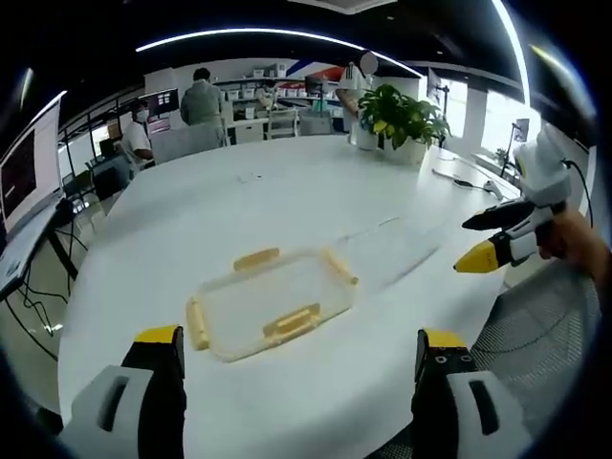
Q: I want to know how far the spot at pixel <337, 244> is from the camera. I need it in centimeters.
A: Around 30.9cm.
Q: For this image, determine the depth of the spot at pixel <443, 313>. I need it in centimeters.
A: Roughly 19.6cm.
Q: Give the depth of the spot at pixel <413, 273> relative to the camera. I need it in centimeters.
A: Approximately 25.5cm.
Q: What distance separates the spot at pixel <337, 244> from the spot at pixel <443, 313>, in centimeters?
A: It's about 18.8cm.
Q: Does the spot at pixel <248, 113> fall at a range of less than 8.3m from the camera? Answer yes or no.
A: Yes.
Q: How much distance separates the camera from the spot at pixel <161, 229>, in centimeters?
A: That's 34.2cm.
